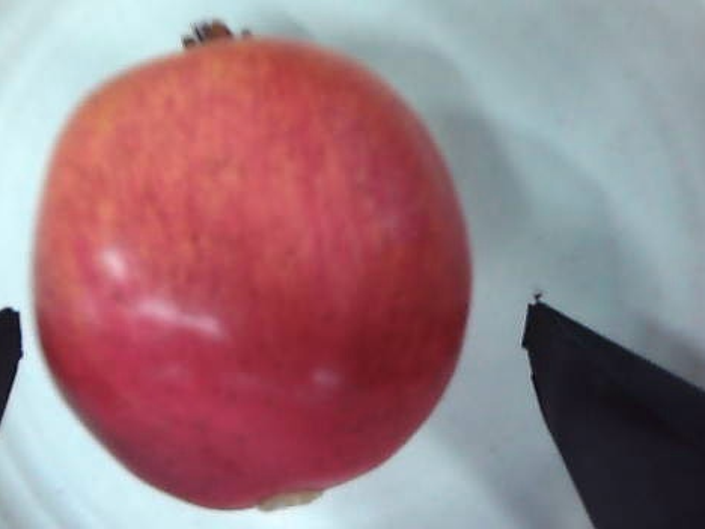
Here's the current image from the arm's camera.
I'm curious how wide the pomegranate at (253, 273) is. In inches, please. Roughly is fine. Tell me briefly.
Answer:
I'd put it at 3 in.
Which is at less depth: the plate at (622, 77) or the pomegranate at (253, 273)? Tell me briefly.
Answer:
The pomegranate sits closer.
